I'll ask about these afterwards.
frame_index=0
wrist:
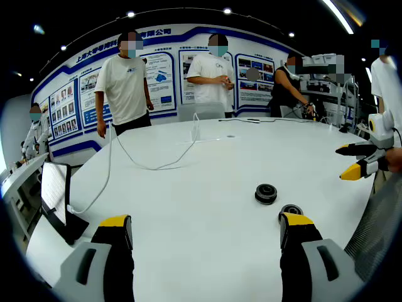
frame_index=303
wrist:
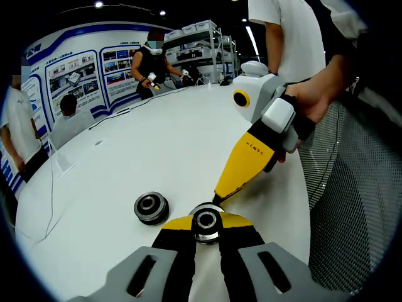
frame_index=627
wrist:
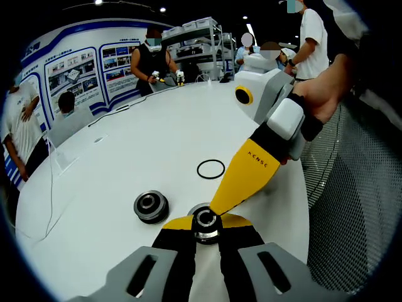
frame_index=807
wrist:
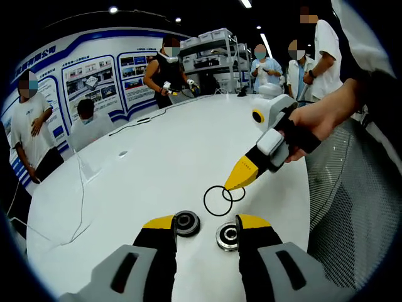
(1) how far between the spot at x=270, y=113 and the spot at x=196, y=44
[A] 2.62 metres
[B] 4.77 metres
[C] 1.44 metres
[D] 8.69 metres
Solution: [A] 2.62 metres
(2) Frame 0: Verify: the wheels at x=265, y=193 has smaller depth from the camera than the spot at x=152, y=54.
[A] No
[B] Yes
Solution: [B] Yes
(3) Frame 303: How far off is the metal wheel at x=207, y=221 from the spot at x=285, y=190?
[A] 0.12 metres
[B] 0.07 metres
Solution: [A] 0.12 metres
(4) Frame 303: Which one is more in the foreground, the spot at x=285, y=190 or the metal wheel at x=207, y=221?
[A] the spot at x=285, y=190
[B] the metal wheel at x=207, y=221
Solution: [B] the metal wheel at x=207, y=221
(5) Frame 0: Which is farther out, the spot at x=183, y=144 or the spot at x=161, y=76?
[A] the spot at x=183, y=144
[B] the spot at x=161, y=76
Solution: [B] the spot at x=161, y=76
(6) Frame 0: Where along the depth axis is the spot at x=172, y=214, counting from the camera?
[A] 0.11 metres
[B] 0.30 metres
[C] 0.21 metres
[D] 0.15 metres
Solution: [C] 0.21 metres
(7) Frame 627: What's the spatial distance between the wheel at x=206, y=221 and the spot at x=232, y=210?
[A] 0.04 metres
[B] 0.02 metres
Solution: [A] 0.04 metres
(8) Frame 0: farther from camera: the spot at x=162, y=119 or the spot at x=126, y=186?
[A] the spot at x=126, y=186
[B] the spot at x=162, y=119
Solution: [B] the spot at x=162, y=119
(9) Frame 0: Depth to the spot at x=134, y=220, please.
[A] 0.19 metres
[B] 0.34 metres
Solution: [A] 0.19 metres
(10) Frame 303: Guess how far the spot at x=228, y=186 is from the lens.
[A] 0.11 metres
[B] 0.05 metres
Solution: [A] 0.11 metres
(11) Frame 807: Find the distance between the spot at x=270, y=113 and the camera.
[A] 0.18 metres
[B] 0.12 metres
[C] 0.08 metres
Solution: [A] 0.18 metres
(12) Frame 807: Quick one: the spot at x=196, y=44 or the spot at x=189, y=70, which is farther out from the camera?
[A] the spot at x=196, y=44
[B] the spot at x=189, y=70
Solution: [B] the spot at x=189, y=70
